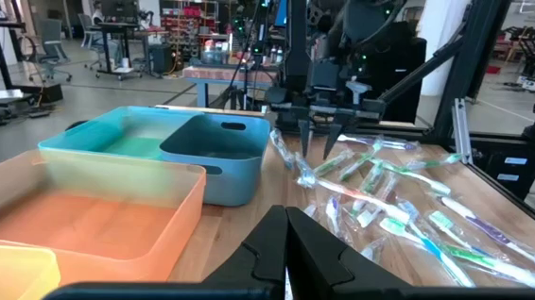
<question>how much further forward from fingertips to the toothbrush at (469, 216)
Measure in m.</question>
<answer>0.286m</answer>
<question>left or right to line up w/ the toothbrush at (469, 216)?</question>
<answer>right</answer>
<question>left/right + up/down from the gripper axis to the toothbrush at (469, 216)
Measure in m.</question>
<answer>right: 0.290m / down: 0.149m</answer>
